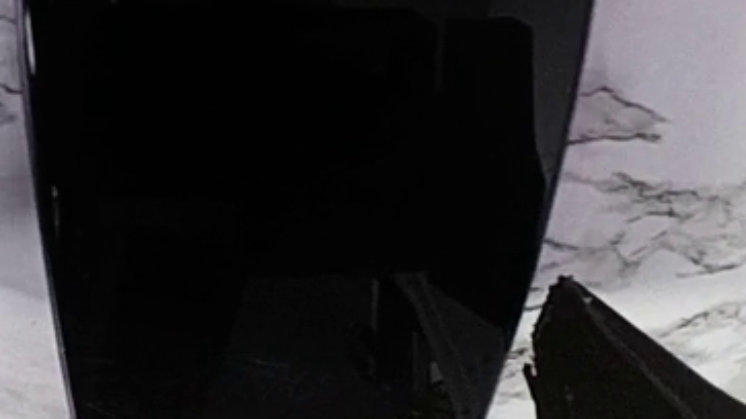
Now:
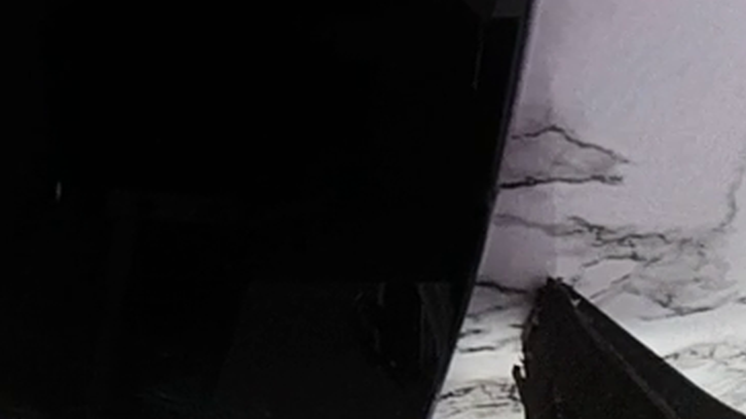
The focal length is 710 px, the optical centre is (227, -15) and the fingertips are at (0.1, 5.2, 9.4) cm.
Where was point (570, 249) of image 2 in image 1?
[616, 205]
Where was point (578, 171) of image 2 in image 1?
[624, 129]
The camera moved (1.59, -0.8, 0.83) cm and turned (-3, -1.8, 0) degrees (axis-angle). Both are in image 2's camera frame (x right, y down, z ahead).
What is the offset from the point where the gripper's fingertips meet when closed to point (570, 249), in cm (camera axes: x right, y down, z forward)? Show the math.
Same point in image 1: (616, 205)
Lens distortion: noticeable, but triangulation still works here
Without the rotation = (616, 205) rotated by (3, 1.8, 0) degrees = (639, 168)
Shift in y = 168 - 249 = -81 px
Pixels from centre = 168 - (-15) = 183 px
Depth = (focal length * move down - pixels from centre * move ahead) / shift = (710 * (-0.8) - 183 * 0.83) / (-81) = (-568 - 151.89) / (-81) = -719.89 / (-81) = 8.9 cm
Right of the camera: about 4.9 cm
Down from the camera: about 3.8 cm
From the fingertips = (right, down, depth) - fingertips = (4.9, 3.8, 8.9) - (0.1, 5.2, 9.4) = (4.8, -1.4, -0.5) cm
Is that point where the fingertips would close? maybe
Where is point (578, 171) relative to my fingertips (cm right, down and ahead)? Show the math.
Same point in image 1: (624, 129)
Lens distortion: noticeable, but triangulation still works here
Without the rotation = (624, 129) rotated by (3, 1.8, 0) degrees = (650, 93)
Shift in y = 93 - 171 = -78 px
Pixels from centre = 93 - (-15) = 108 px
Depth = (focal length * move down - pixels from centre * move ahead) / shift = (710 * (-0.8) - 108 * 0.83) / (-78) = (-568 - 89.64) / (-78) = -657.64 / (-78) = 8.4 cm
Right of the camera: about 4.7 cm
Down from the camera: about 2.5 cm
From the fingertips = (right, down, depth) - fingertips = (4.7, 2.5, 8.4) - (0.1, 5.2, 9.4) = (4.6, -2.7, -1.0) cm
Is that point where the fingertips would close? no
